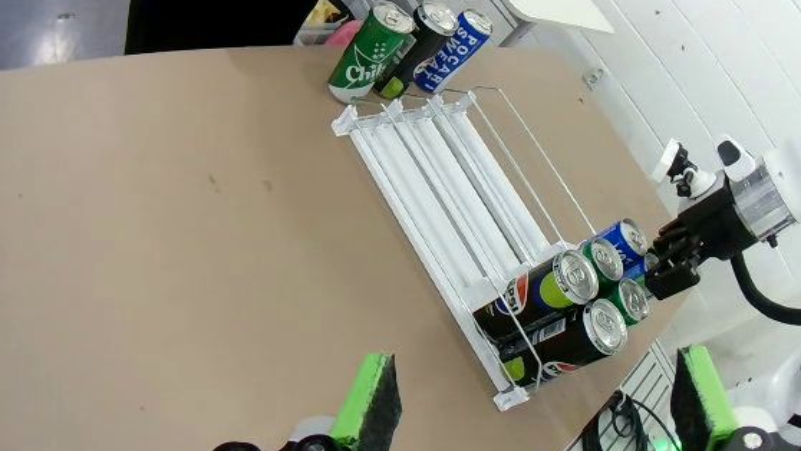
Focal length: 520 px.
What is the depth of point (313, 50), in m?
0.63
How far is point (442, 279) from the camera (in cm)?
56.5
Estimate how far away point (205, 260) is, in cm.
41.8
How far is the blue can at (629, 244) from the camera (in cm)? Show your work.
True size: about 5.2 cm
Edge pixels: (612, 225), (641, 257)
Apparent size = sqrt((641 - 612)^2 + (257 - 225)^2) = 43 px
Distance from the camera = focal length * true size / apparent size = 520 * 5.2 / 43 = 62.9 cm
